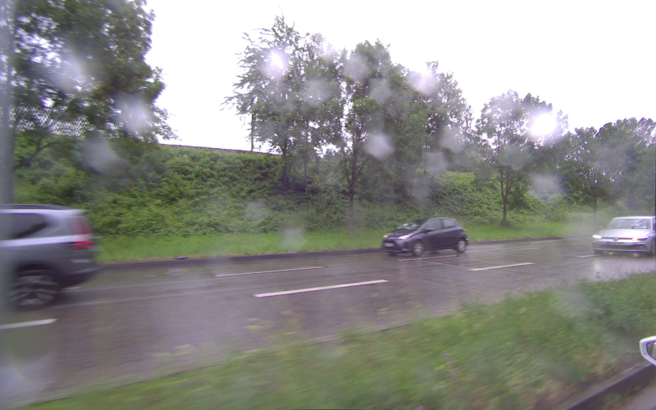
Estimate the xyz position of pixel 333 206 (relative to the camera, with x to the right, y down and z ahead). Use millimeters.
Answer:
(186, -58, 23843)

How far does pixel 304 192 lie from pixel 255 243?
1197 centimetres

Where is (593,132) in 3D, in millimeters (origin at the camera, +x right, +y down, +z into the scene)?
(26536, -7284, 33990)

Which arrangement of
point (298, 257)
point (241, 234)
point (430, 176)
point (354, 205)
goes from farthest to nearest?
1. point (430, 176)
2. point (354, 205)
3. point (241, 234)
4. point (298, 257)

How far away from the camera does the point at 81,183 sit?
1785 centimetres

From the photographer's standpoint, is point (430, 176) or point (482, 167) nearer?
point (482, 167)

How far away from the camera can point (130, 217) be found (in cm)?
624

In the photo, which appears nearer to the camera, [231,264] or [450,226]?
[231,264]

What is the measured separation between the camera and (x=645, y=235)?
12.7 metres

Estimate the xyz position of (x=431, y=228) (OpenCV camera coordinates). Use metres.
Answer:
(4.05, 0.80, 13.56)

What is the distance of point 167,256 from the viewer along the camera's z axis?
11271 mm

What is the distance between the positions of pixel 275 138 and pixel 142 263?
17671mm

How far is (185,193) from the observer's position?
68.6 ft

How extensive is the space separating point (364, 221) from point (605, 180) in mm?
26777

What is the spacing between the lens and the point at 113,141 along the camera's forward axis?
13.7 metres

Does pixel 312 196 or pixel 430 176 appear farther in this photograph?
pixel 430 176

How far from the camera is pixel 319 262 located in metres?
14.5

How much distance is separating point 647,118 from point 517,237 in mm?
48811

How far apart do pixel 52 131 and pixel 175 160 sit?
39.9 ft

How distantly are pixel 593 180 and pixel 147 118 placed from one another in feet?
128

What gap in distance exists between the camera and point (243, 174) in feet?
83.6

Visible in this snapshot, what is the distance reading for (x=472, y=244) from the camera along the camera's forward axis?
14.8m

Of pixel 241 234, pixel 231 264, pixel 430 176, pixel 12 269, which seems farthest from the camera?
pixel 430 176
